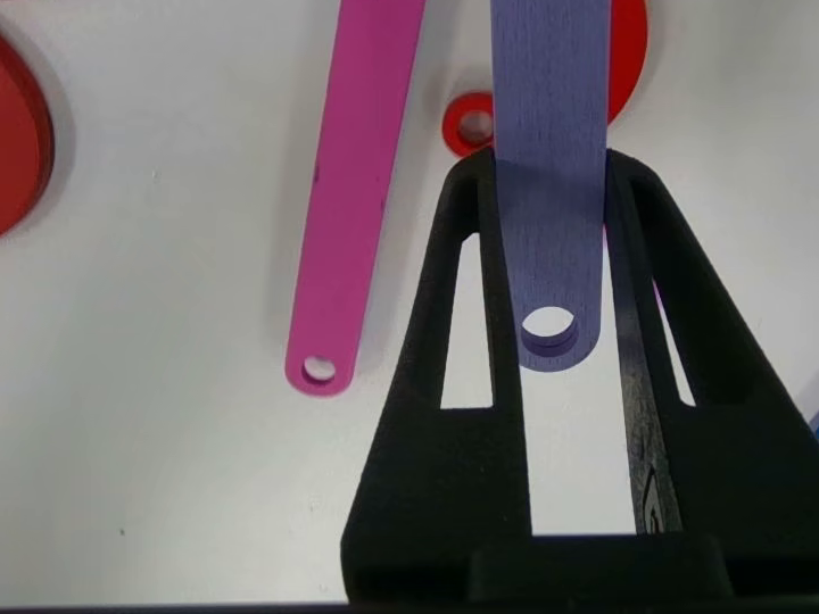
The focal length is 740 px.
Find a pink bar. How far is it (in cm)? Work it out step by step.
Location: (358, 160)
Endpoints: (315, 157), (393, 171)
Apparent span = √((393 − 315)² + (171 − 157)²) = 79 px
True span ≈ 2.0 cm
Distance = focal length × true span ÷ apparent span = 740 × 2.0 ÷ 79 = 18.7 cm
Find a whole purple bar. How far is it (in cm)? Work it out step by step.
Location: (549, 88)
Endpoints: (494, 101), (609, 101)
Apparent span = 609 − 494 = 115 px
True span ≈ 1.9 cm
Distance = focal length × true span ÷ apparent span = 740 × 1.9 ÷ 115 = 12.2 cm
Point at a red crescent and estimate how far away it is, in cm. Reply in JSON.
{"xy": [628, 30], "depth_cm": 18.7}
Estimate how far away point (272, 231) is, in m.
0.21
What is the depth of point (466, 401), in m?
0.23
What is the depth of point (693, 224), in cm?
21.0
